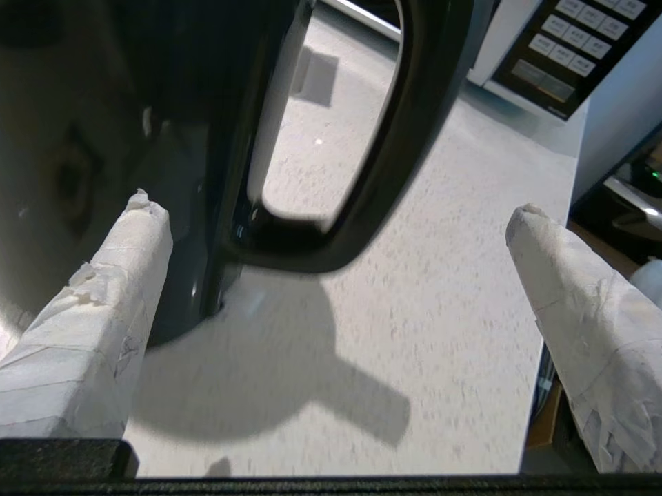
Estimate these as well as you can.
Depth reading at the spot at (85,184), in inches? Use a full sentence.
From the viewpoint of this photo, the spot at (85,184) is 5.8 inches away.

What's the distance to the spot at (552,133) from the camera position, in inches? Use a full sentence.
The spot at (552,133) appears at a camera distance of 21.6 inches.

For my depth test, please say which of the keypad appliance seen at (578,40) and the spot at (468,426) is the farther object. Use a full sentence.
From the camera's viewpoint, the farther of the keypad appliance seen at (578,40) and the spot at (468,426) is the keypad appliance seen at (578,40).

Compared to the spot at (52,98), how much farther from the lens is the spot at (338,301), in inches? Use a full sentence.
The front-to-back separation from the spot at (52,98) back to the spot at (338,301) is 6.8 inches.

need distance the spot at (85,184) to the keypad appliance seen at (578,40)
I need it in inches. Use a full sentence.
Taking depth into account, the spot at (85,184) and the keypad appliance seen at (578,40) are 18.6 inches apart.

From the spot at (52,98), how far is the spot at (338,301), in inches? Use a full sentence.
The distance of the spot at (52,98) from the spot at (338,301) is about 8.2 inches.

